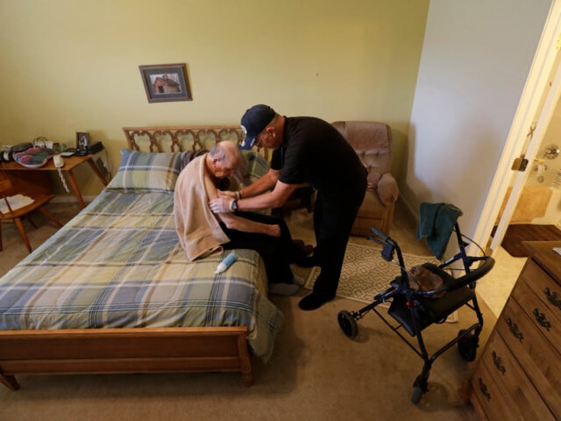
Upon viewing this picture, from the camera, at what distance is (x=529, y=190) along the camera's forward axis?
2.65 metres

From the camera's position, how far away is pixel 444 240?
1.61m

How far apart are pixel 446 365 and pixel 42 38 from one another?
4.28m

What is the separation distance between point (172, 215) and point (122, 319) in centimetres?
99

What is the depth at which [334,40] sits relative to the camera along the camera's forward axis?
264 cm

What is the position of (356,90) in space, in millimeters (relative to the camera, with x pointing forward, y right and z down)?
(2844, 791, -1254)

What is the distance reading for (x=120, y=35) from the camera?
2635mm

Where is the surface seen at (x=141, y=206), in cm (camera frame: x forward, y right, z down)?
(236, -121, -4)

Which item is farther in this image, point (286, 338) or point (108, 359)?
point (286, 338)

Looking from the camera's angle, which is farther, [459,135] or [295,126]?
[459,135]

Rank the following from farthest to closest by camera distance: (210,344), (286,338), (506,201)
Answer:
(506,201)
(286,338)
(210,344)

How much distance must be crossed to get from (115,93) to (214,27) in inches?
49.4

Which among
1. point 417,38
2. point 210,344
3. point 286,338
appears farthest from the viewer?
point 417,38

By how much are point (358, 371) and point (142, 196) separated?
88.0 inches

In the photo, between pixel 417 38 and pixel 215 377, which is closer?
pixel 215 377

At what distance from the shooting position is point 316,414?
54.6 inches

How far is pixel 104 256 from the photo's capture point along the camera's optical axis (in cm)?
172

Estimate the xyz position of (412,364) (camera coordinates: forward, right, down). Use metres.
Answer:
(1.58, 0.77, 0.90)

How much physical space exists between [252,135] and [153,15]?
2099mm

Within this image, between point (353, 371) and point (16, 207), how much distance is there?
3185mm

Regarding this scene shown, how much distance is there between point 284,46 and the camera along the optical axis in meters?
2.68

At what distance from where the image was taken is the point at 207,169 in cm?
173

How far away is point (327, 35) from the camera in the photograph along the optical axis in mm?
2627
